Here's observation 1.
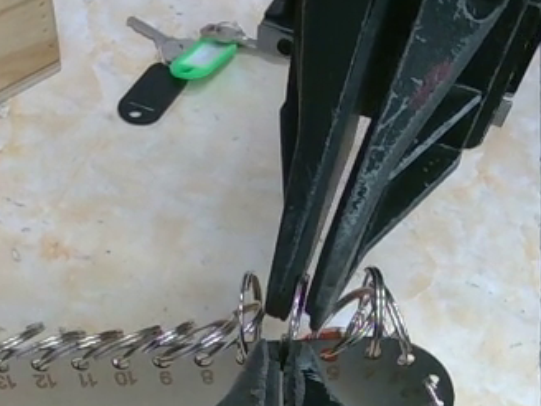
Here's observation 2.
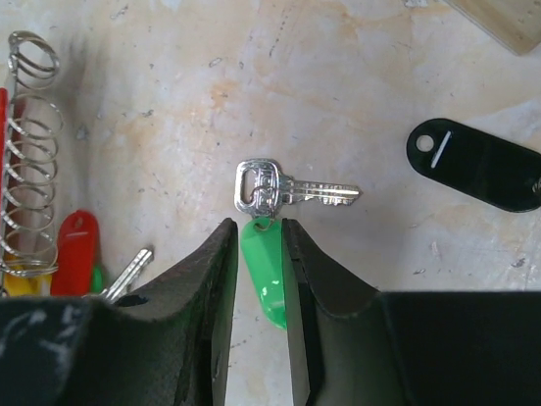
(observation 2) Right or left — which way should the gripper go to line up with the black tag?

right

